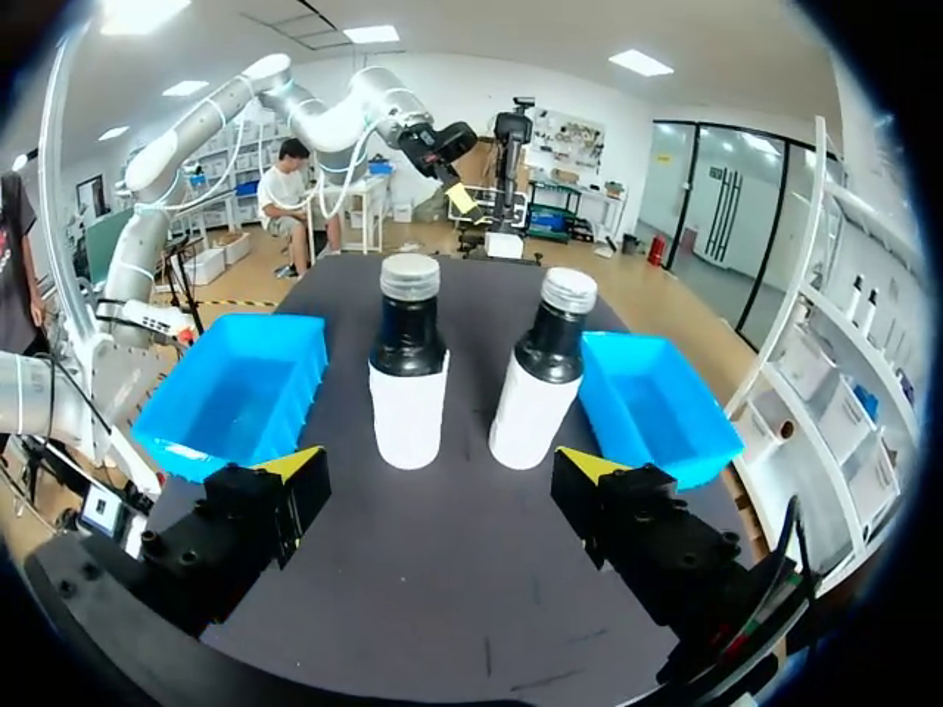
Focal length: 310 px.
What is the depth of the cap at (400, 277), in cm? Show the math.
Physical size ≈ 3.8 cm
Endpoints: (380, 277), (439, 277)
Size in the image = 439 − 380 = 59 px
Distance = focal length × physical size ÷ size in the image = 310 × 3.8 ÷ 59 = 20.0 cm
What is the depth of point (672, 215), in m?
3.347
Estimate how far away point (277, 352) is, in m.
0.378
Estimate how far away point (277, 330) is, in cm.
36.1
